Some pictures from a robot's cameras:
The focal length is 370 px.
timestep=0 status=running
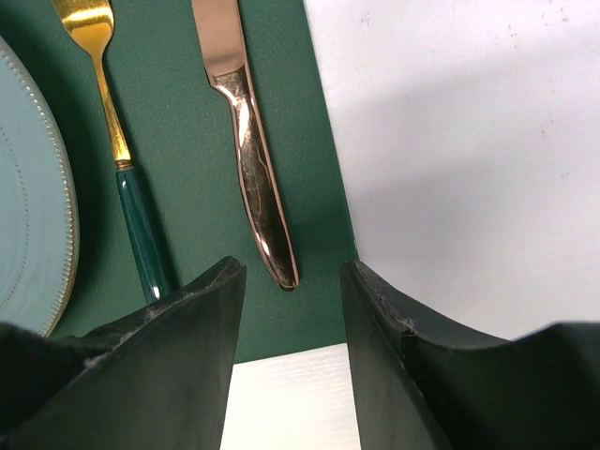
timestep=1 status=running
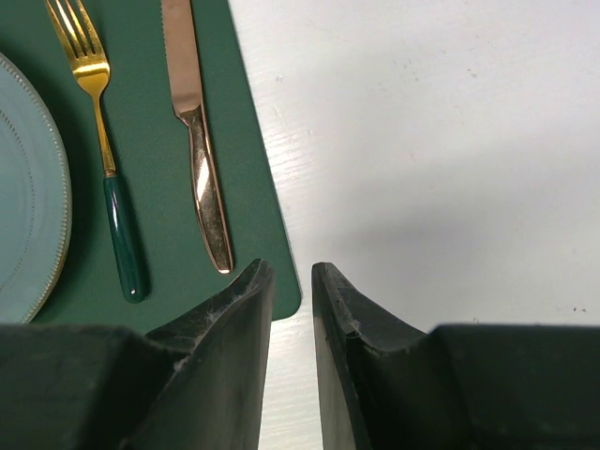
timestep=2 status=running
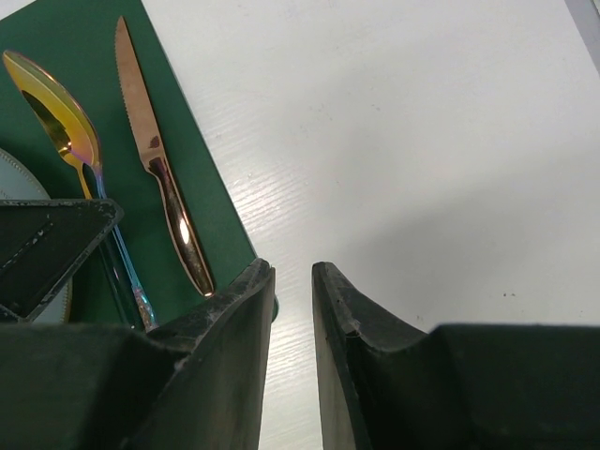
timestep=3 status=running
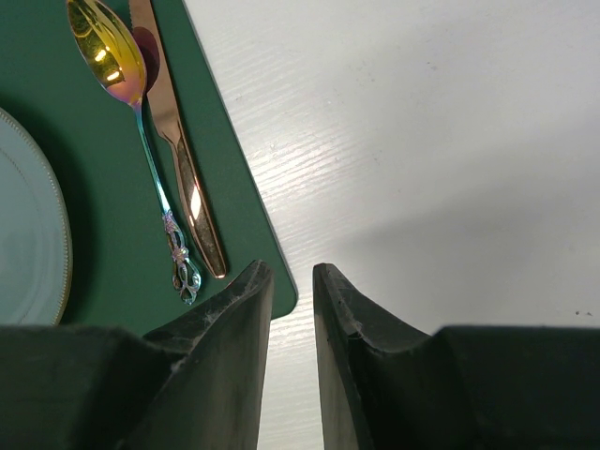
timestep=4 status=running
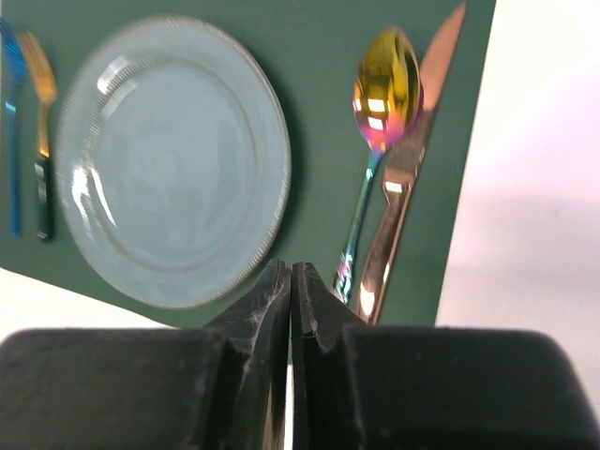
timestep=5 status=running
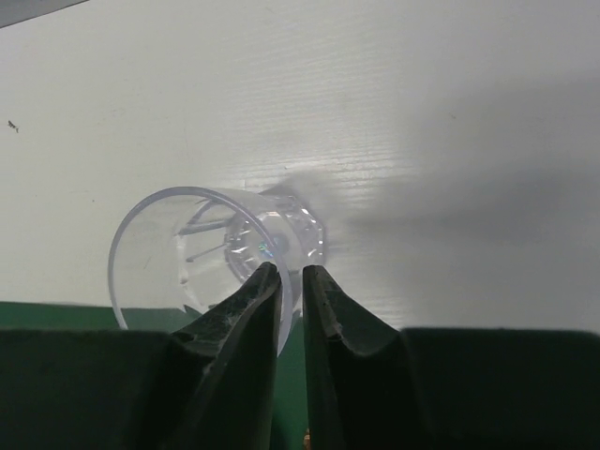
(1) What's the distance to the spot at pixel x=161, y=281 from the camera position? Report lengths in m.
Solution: 0.267 metres
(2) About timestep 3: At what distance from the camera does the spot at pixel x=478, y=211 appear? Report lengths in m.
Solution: 0.212 metres
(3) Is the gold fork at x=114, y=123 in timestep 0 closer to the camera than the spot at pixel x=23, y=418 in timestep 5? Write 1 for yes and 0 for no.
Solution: 0
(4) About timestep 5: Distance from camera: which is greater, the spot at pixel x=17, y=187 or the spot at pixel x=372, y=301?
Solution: The spot at pixel x=17, y=187
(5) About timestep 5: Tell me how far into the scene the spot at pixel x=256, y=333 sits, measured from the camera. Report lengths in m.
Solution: 0.080 metres
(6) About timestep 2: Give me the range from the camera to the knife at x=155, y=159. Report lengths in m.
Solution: 0.270 metres
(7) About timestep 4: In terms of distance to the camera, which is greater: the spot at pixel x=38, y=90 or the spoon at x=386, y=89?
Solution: The spot at pixel x=38, y=90
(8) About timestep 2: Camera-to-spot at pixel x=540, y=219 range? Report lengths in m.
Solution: 0.258 metres
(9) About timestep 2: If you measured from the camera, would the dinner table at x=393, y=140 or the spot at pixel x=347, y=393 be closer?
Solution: The spot at pixel x=347, y=393
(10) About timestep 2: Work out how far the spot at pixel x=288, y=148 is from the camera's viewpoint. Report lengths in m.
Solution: 0.269 metres
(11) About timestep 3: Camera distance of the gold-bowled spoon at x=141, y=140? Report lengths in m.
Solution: 0.244 metres
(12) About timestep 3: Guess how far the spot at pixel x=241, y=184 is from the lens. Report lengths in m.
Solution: 0.238 metres
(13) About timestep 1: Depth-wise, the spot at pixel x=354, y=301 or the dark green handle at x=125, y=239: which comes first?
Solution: The spot at pixel x=354, y=301
